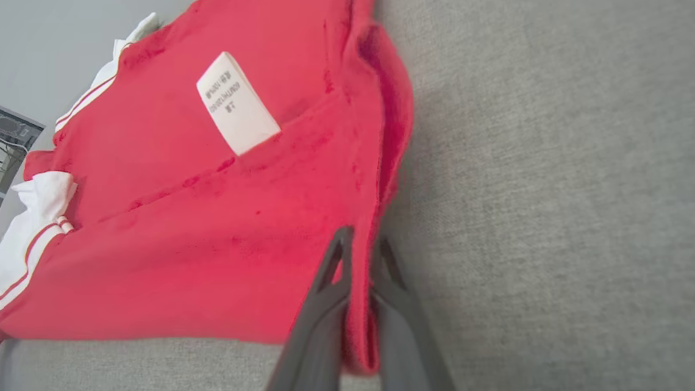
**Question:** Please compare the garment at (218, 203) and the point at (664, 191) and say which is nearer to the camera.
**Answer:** the point at (664, 191)

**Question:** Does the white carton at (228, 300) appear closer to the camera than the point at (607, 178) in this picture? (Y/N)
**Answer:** I don't see a white carton.

